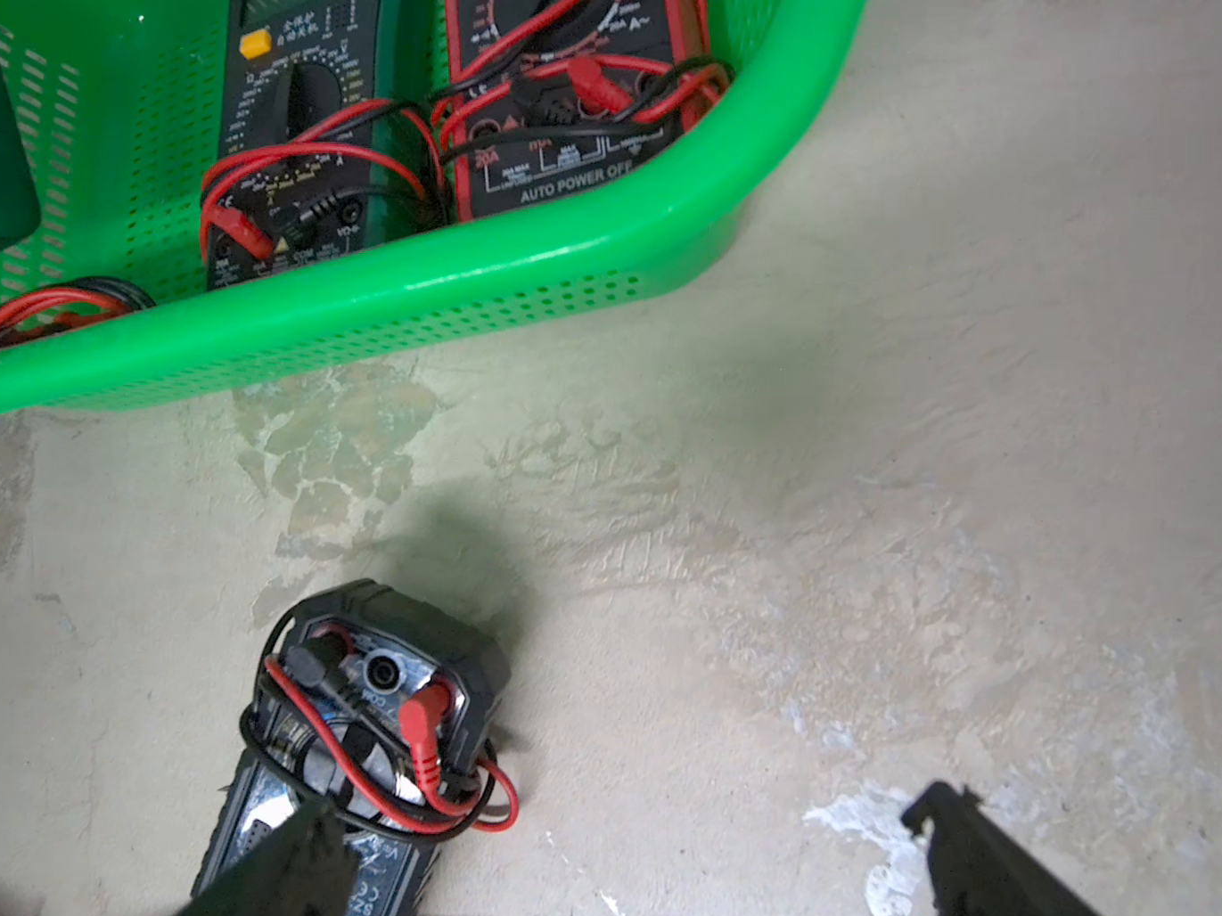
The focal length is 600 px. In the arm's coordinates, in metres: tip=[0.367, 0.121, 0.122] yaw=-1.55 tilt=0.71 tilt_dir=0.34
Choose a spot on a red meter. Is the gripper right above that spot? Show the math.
Red meter: at (566, 85)
Spot straight below the gripper: (721, 733)
Error right in the picture ≈ -0.040 m
Error up in the picture ≈ 0.191 m
Picture right, in the arm's axes = (cos(yaw), sin(yaw)) = (cos(-1.55), sin(-1.55)) = (0.021, -1.000)
Picture up, in the arm's axes = (-sin(yaw), cos(yaw)) = (1.000, 0.021)
Move = error right × picture right + error up × picture up = -0.040 × (0.021, -1.000) + 0.191 × (1.000, 0.021) = (0.190, 0.044) m
New position = tip + move = (0.367, 0.121) + (0.190, 0.044) = (0.557, 0.165) m
Length of the move = √(0.190² + 0.044²) = 0.195 m
Lined up (within 0.02 m)? 0.195 ≥ 0.02, so no
